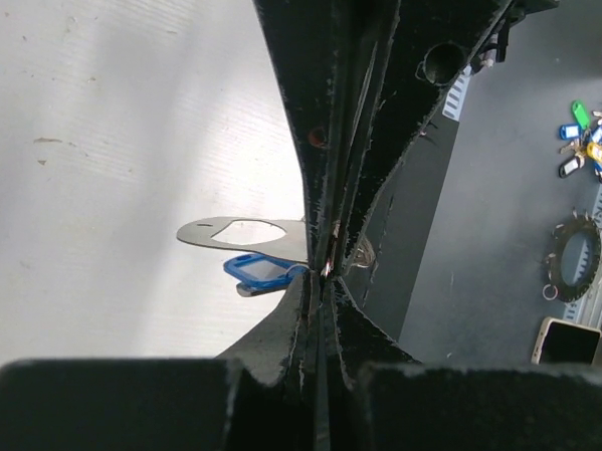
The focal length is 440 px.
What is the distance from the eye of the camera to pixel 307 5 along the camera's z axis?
85 millimetres

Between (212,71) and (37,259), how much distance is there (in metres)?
0.203

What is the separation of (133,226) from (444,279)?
367 millimetres

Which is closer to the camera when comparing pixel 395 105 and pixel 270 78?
pixel 395 105

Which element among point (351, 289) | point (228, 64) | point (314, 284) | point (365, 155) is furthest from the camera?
point (351, 289)

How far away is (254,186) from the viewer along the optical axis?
0.408 m

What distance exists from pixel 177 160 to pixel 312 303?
29.4 cm

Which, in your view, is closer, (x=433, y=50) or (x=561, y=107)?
(x=433, y=50)

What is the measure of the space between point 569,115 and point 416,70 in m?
0.646

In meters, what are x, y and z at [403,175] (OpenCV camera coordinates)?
(0.115, -0.056, 0.484)

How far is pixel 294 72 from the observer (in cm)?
9.6

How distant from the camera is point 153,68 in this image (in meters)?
0.357

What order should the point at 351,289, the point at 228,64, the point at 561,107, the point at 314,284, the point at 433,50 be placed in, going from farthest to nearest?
the point at 561,107
the point at 351,289
the point at 228,64
the point at 314,284
the point at 433,50

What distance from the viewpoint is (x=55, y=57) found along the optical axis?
0.328m

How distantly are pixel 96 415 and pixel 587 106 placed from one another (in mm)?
764

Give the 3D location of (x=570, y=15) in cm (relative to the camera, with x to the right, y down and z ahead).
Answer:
(37.3, -29.1, 57.9)

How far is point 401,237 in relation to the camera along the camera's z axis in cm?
49.6

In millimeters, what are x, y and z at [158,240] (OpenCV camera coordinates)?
(-120, 13, 377)

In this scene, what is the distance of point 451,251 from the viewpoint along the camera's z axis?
0.536 meters

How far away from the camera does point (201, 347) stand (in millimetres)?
407

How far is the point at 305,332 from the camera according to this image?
92 millimetres

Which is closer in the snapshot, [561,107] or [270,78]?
[270,78]

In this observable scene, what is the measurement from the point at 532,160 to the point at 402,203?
9.19 inches
